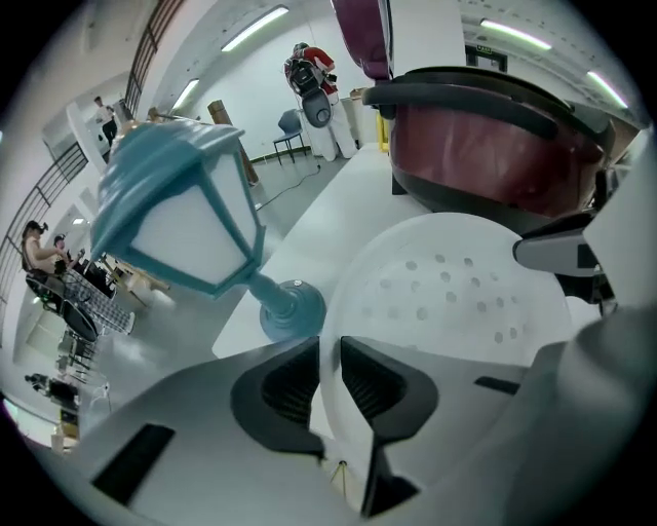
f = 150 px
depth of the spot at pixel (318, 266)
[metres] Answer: 0.21 metres
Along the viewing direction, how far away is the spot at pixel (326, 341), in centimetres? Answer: 10 centimetres
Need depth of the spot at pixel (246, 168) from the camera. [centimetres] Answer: 192 centimetres
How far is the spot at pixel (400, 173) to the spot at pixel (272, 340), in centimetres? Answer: 25 centimetres
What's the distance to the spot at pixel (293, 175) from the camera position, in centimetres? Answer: 196 centimetres
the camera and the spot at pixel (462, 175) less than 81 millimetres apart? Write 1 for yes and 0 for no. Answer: 0
